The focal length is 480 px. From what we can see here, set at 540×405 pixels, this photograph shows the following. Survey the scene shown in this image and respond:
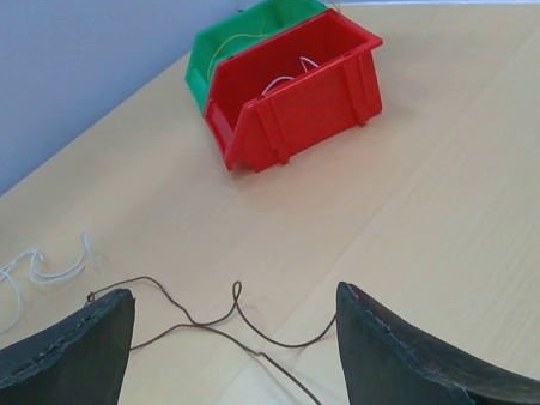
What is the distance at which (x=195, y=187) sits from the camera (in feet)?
1.659

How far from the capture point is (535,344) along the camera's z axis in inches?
10.71

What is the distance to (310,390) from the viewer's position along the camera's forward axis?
0.294m

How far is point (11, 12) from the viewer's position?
64.8cm

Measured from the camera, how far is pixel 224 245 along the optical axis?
1.390ft

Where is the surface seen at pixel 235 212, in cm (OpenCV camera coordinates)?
(-3.3, 1.0, 45.3)

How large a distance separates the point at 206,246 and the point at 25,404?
0.356 m

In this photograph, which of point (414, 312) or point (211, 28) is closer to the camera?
point (414, 312)

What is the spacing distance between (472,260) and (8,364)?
1.019 ft

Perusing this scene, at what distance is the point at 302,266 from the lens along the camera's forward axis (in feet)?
1.228

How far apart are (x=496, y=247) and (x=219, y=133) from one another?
30.0cm

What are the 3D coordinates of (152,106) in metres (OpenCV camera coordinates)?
(-0.174, -0.142, 0.704)

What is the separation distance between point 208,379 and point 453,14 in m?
0.526

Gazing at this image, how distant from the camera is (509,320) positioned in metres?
0.288

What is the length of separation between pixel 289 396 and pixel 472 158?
24.9 cm

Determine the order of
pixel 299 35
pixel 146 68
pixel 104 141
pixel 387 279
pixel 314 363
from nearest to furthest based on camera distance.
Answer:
pixel 314 363
pixel 387 279
pixel 299 35
pixel 104 141
pixel 146 68

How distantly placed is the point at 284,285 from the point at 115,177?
30.8cm

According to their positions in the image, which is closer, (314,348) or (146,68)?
(314,348)

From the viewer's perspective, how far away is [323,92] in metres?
0.451

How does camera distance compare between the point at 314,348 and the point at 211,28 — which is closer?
the point at 314,348

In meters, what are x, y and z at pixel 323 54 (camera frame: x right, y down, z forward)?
(0.060, -0.166, 0.549)

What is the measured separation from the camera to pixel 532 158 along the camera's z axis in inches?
15.06

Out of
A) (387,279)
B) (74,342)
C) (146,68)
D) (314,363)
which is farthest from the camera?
(146,68)
